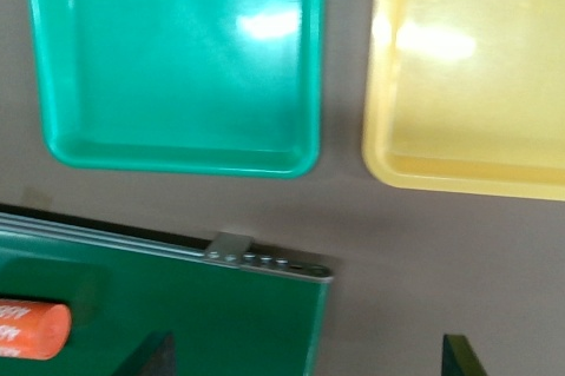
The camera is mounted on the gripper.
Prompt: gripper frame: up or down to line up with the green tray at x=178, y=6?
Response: up

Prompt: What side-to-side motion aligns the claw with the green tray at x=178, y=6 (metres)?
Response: left: 0.134m

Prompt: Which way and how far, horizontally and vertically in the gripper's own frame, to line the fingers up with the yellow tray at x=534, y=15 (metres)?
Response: right: 0.183m / up: 0.176m

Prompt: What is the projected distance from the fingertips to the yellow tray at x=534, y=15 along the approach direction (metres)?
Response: about 0.257m

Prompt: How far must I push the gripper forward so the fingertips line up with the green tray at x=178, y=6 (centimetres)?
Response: about 26.7cm

